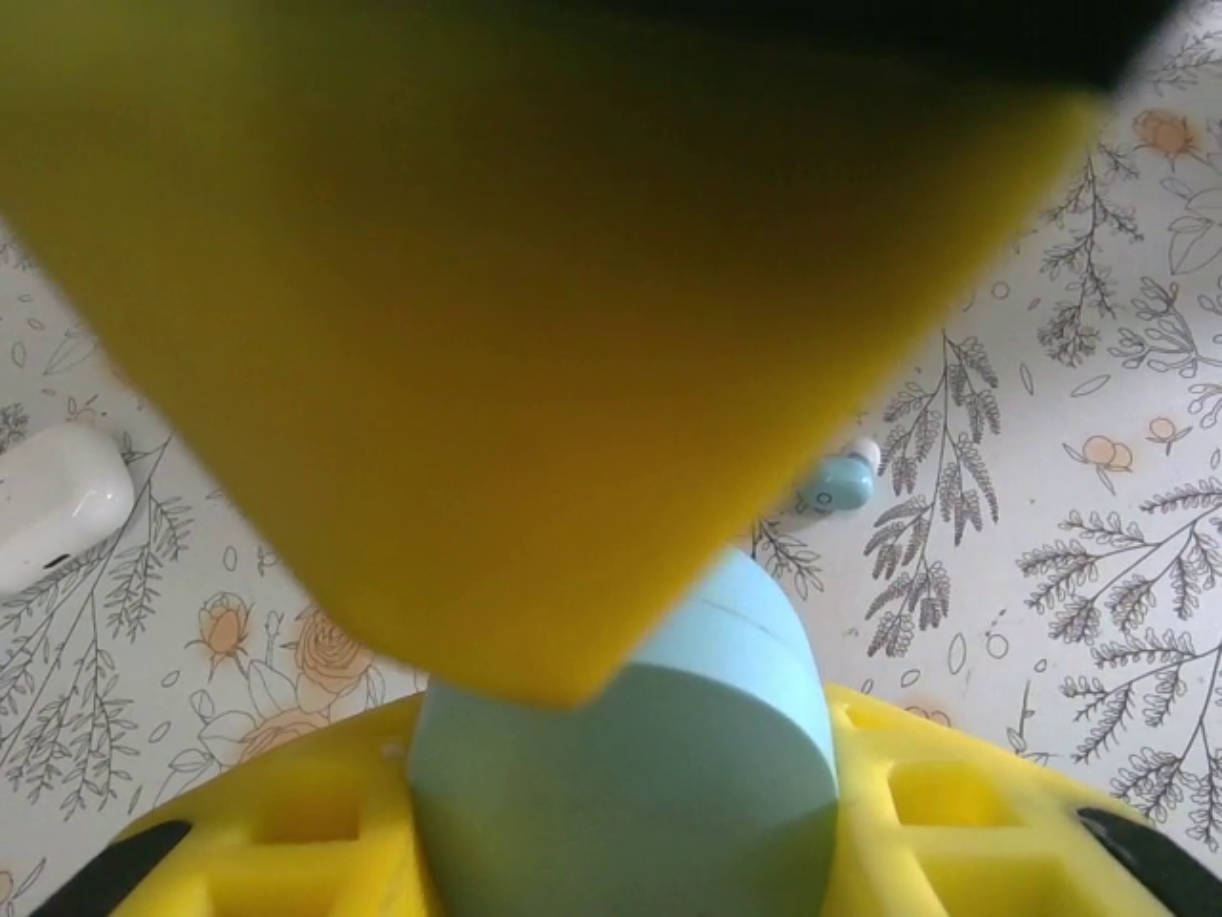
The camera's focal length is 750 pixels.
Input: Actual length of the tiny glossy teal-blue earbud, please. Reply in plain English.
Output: 2.6cm end to end.
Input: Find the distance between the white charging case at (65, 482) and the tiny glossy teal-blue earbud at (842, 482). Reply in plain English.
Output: About 24.4cm.
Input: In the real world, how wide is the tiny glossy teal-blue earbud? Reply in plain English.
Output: Close to 1.7cm.
